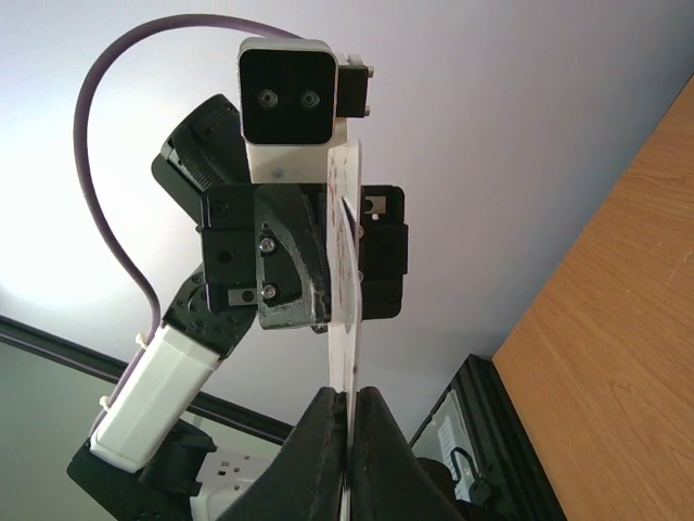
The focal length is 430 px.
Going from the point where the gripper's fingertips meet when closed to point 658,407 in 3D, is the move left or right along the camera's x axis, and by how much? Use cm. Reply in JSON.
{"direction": "right", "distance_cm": 25.9}

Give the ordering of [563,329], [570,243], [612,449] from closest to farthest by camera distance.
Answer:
[612,449], [563,329], [570,243]

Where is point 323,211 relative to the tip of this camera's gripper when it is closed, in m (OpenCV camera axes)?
(-0.012, -0.054, 0.101)

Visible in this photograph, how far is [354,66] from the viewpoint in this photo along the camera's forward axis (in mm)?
190

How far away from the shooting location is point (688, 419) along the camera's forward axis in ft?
1.067

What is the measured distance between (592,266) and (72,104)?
0.723 m

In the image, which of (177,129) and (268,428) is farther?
(268,428)

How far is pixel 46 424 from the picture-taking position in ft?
2.731

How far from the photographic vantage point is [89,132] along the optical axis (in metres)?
0.597

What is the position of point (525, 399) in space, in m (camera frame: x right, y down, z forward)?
(0.220, 0.174, 0.519)

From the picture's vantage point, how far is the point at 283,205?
174mm

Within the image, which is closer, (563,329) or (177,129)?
(177,129)

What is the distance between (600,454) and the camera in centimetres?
38.6

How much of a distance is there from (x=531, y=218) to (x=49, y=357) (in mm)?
841

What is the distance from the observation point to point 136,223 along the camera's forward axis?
0.647 metres

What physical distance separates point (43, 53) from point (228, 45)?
0.258 meters

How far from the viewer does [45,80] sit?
0.581 meters

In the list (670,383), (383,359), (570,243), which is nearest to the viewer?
(670,383)

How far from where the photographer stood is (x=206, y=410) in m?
0.754

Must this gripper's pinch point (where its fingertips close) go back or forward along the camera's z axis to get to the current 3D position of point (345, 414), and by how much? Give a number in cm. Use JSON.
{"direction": "back", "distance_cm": 1.8}

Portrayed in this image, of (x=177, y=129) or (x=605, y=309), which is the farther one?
(x=605, y=309)

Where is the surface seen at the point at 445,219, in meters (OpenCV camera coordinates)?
(0.149, -0.058, 0.643)

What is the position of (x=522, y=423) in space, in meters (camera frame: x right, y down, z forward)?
(0.211, 0.198, 0.506)

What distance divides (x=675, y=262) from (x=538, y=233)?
0.249m

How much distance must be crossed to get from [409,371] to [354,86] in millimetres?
626

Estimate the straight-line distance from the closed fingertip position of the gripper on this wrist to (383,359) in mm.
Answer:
663

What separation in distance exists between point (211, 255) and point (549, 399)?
1.422ft
